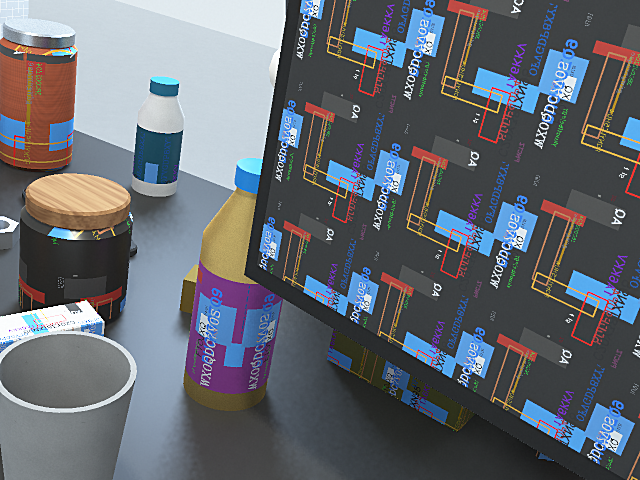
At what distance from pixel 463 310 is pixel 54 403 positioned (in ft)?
0.747

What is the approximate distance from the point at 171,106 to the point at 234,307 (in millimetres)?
377

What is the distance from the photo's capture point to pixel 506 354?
36.2 centimetres

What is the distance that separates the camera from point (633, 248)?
0.314 m

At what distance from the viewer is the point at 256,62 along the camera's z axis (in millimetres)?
5031

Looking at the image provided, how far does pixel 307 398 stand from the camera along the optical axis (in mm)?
576

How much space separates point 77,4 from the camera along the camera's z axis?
221.90 inches

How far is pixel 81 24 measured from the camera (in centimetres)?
508.7

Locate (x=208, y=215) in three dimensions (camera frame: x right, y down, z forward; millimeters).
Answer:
(-120, -26, 836)

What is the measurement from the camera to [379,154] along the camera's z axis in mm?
383

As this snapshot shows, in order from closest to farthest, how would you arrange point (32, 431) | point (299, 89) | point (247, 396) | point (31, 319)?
point (32, 431)
point (299, 89)
point (31, 319)
point (247, 396)

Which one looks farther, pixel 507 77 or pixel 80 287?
pixel 80 287

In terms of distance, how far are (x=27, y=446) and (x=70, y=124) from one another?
0.554 metres

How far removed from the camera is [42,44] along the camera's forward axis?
79.4 cm

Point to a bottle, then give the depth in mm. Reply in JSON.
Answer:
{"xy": [158, 140], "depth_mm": 827}

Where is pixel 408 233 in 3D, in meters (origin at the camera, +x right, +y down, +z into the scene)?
(0.043, -0.003, 0.382)

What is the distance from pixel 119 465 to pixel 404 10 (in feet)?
1.043

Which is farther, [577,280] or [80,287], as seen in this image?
[80,287]
